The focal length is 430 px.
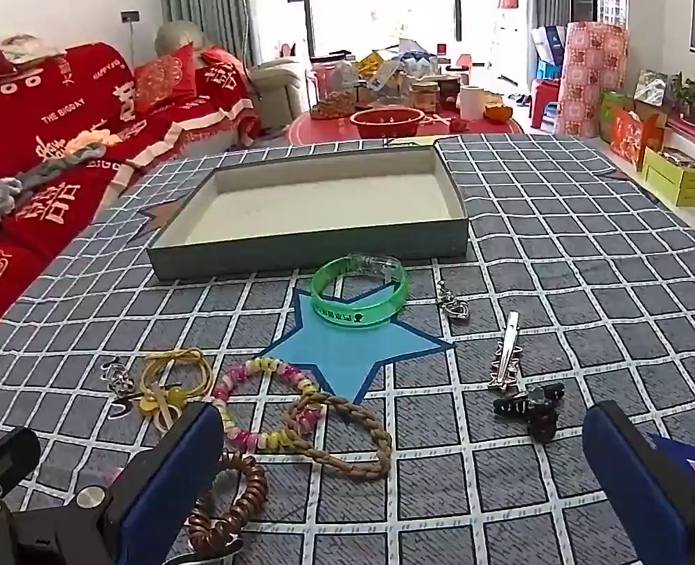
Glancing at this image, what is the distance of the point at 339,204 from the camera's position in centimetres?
46.2

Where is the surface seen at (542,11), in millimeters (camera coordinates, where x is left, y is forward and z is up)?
(-1515, 2691, 2233)

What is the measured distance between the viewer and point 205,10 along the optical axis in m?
2.909

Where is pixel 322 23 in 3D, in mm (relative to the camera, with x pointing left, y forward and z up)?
(372, 4287, 2985)

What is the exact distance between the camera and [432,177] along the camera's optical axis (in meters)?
0.508

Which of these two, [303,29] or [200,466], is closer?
[200,466]

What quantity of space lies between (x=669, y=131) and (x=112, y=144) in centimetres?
267.8

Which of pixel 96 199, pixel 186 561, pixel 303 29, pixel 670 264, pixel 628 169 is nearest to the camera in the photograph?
pixel 186 561

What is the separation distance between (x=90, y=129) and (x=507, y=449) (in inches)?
84.95

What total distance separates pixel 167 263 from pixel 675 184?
2.049 meters

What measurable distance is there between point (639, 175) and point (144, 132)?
2377mm

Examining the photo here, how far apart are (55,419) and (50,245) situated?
2.958 ft

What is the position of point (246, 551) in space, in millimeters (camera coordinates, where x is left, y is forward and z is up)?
(52, 171, -127)

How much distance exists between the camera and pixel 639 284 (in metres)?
0.292

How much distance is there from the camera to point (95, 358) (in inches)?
11.87

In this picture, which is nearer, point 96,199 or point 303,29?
point 96,199

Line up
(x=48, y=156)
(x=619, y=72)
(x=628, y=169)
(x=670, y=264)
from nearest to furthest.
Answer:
(x=670, y=264) → (x=48, y=156) → (x=628, y=169) → (x=619, y=72)

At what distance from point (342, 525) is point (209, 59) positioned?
9.880 feet

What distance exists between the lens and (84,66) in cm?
174.1

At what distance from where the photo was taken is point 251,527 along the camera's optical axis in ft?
0.600

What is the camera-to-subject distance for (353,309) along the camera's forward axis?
0.965 ft

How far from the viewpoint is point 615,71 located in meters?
2.057
